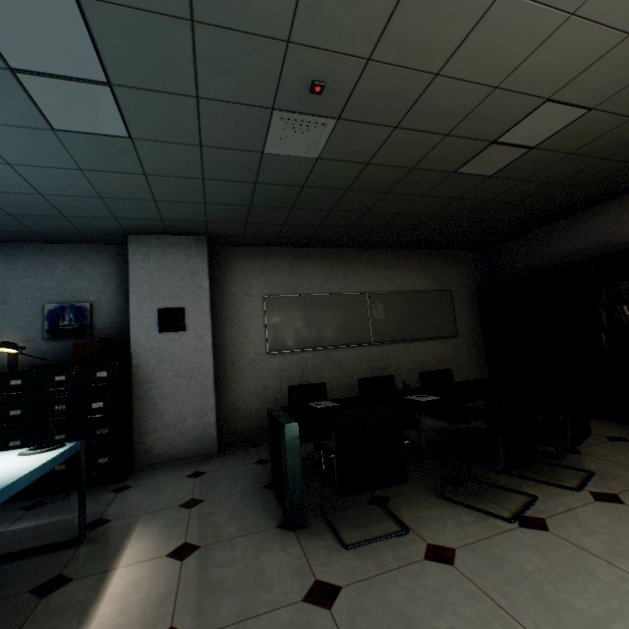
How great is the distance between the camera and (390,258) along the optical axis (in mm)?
5770

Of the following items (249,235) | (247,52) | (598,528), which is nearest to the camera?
(247,52)

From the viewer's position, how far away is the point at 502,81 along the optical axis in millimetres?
2164

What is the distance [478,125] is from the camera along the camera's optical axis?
260 cm

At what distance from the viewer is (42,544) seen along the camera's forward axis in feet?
7.82

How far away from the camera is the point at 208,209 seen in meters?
3.66

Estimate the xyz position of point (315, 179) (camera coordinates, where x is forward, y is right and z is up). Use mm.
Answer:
(3207, 15, 1378)

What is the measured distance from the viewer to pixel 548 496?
2436mm

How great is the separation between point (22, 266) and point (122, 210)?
6.03 ft

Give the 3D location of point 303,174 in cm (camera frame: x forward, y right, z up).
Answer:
(310, -11, 138)

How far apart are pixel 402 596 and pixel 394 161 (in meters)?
3.24

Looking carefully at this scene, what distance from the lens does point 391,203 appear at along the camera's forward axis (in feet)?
12.9

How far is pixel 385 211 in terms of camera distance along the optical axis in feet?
13.6

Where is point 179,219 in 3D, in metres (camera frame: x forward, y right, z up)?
(3.85, -1.65, 1.16)

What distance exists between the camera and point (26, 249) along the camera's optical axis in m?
4.12

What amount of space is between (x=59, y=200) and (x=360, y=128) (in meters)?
3.03

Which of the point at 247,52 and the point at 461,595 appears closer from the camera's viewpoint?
the point at 461,595

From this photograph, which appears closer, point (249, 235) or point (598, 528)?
point (598, 528)

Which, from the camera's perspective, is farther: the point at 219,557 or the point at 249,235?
the point at 249,235

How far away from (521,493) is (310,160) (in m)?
3.32

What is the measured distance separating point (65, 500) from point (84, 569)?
4.97 feet

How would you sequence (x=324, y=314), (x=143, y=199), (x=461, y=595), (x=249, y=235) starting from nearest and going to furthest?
(x=461, y=595), (x=143, y=199), (x=249, y=235), (x=324, y=314)

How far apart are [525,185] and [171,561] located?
4963mm
